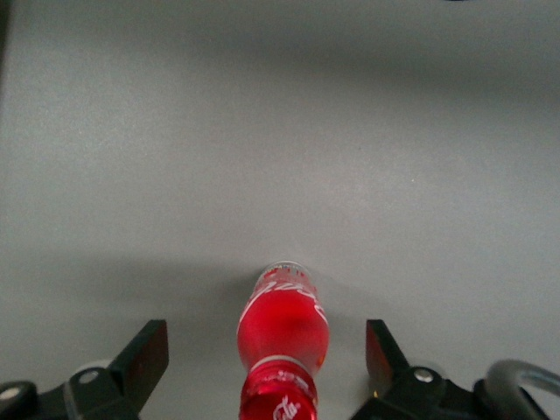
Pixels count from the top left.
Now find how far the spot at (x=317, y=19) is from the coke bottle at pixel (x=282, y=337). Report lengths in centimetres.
27 cm

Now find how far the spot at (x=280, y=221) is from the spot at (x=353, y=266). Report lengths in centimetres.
7 cm

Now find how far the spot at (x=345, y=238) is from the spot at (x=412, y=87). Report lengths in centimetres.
15 cm

